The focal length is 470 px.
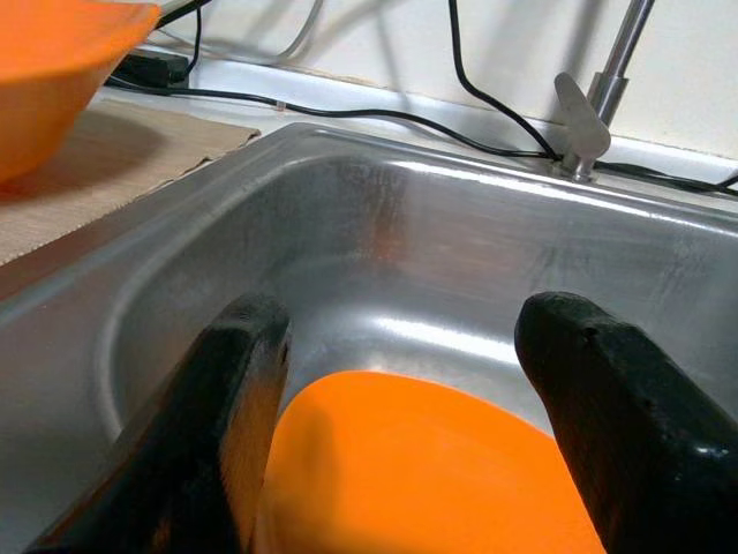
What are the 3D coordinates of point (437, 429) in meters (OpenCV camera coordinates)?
(0.050, 0.112, 0.324)

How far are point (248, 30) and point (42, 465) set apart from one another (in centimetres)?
47.7

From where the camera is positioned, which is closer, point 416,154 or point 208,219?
point 208,219

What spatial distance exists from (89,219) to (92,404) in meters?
0.113

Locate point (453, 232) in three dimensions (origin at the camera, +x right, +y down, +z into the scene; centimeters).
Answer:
(7.9, -3.3, 41.5)

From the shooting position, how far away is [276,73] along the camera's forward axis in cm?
48.6

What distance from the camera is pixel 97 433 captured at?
0.114m

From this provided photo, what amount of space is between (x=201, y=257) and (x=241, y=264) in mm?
53

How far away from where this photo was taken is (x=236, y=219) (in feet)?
0.882

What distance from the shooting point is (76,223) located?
200mm

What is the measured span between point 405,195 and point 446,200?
0.037 meters

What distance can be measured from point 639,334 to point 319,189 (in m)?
0.313

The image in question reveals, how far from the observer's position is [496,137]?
465 millimetres

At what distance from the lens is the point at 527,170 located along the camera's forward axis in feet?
1.343

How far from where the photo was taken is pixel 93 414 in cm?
11.8

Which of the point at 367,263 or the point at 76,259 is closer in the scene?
the point at 76,259

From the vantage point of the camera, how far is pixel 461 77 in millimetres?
387

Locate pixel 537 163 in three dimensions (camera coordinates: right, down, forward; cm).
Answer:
(16.8, -10.4, 45.1)

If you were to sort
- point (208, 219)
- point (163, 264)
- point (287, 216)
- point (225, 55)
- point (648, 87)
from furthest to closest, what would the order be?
1. point (225, 55)
2. point (648, 87)
3. point (287, 216)
4. point (208, 219)
5. point (163, 264)

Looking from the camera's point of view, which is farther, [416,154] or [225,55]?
[225,55]

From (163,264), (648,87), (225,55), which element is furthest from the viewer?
(225,55)

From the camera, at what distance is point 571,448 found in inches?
3.21

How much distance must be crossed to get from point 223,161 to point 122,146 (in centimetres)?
6.4
